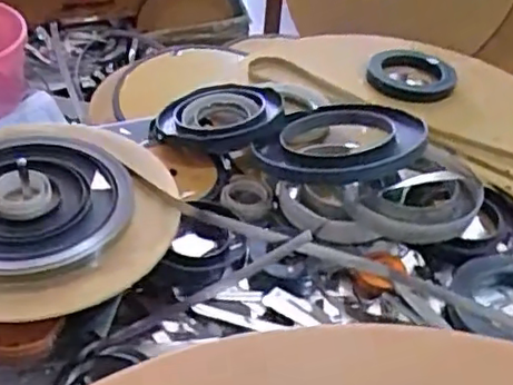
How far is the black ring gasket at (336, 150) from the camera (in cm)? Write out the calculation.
Opposite edges: (253, 144), (427, 143)
Real span: about 19.7 cm
Span in the image = sqrt((427 - 253)^2 + (144 - 143)^2) = 174 px
Focal length: about 710 px
Depth = focal length * real span / span in the image = 710 * 19.7 / 174 = 80.4 cm
